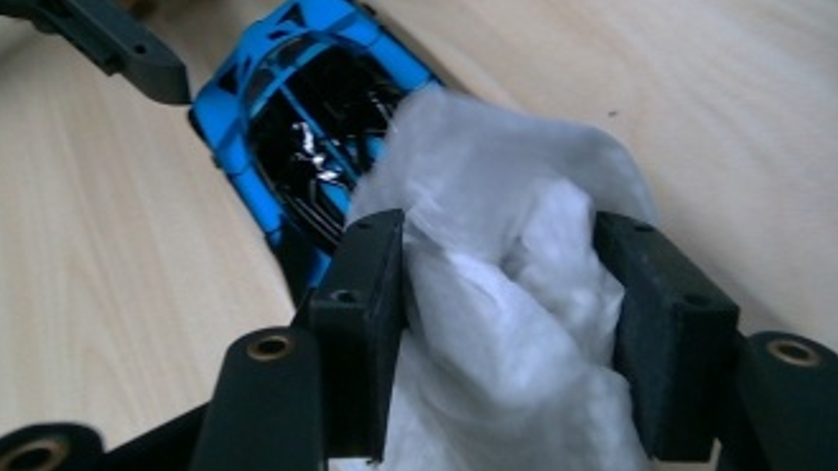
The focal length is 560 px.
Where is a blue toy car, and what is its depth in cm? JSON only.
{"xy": [309, 85], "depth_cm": 16.4}
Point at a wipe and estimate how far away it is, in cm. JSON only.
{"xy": [513, 439], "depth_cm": 8.0}
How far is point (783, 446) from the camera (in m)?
0.053
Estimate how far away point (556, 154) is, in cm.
10.8
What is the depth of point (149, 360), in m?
0.176
